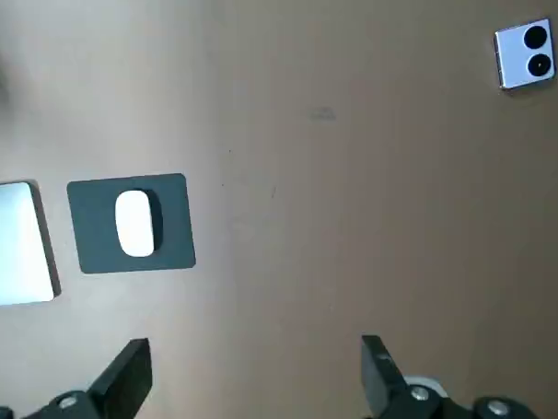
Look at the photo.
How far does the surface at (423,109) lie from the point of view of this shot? Around 55.8 cm.
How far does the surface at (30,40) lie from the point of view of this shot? Around 57.5 cm.
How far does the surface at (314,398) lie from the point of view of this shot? Around 64.0 cm.
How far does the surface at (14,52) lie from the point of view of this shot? Around 57.9 cm.
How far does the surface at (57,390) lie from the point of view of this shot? Around 66.6 cm.
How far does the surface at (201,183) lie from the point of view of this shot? Around 59.4 cm.
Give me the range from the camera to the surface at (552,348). Close to 60.3 cm.
